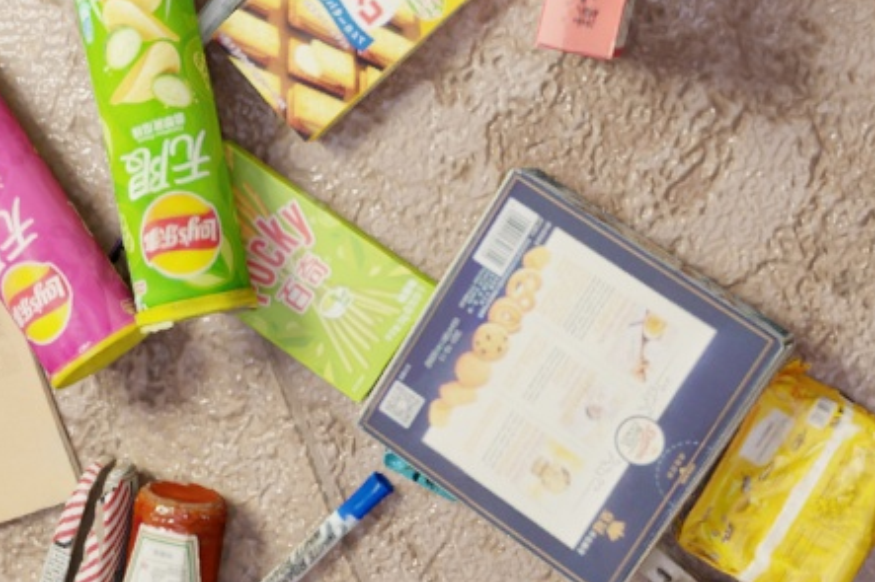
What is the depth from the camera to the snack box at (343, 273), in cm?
108.0
